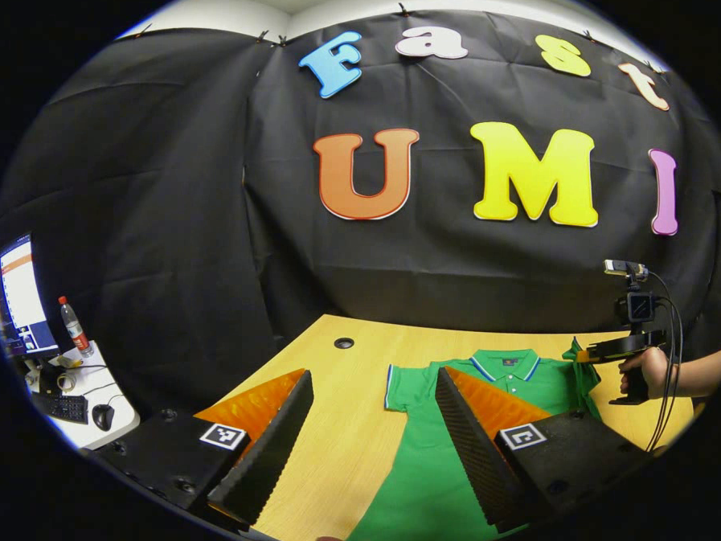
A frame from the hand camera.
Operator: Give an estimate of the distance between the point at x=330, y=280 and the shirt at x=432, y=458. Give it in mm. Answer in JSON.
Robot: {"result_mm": 612}
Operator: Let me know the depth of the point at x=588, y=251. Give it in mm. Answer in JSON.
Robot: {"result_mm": 455}
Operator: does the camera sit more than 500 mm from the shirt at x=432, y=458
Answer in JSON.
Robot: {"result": false}
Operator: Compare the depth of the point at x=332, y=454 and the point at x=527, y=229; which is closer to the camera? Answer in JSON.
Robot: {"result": "point at x=332, y=454"}
